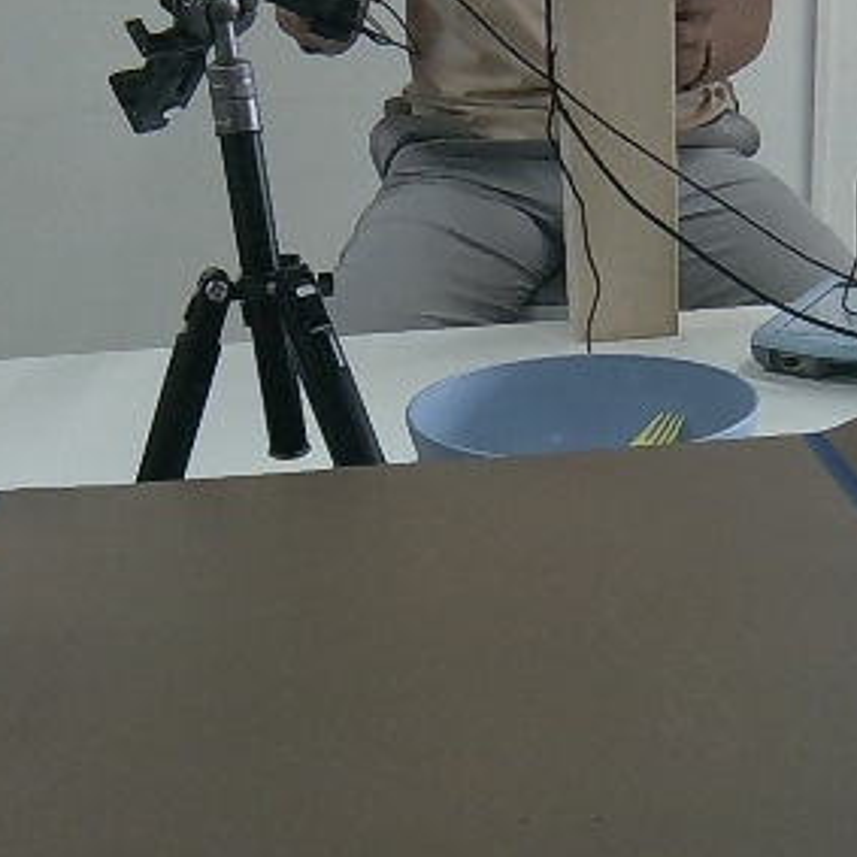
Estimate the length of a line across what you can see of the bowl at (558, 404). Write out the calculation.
True size ≈ 19.6 cm
Edges: (407, 418), (751, 387)
Size in the image = √((751 - 407)² + (418 - 387)²) = 345 px
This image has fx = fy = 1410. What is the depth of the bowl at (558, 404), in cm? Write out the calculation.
Depth = focal length × true size / size in the image = 1410 × 19.6 / 345 = 80.1 cm
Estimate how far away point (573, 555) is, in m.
0.57
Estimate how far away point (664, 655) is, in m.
0.49
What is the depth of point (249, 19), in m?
0.68
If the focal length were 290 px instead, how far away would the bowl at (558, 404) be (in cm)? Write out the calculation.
Depth = focal length × true size / size in the image = 290 × 19.6 / 345 = 16.5 cm
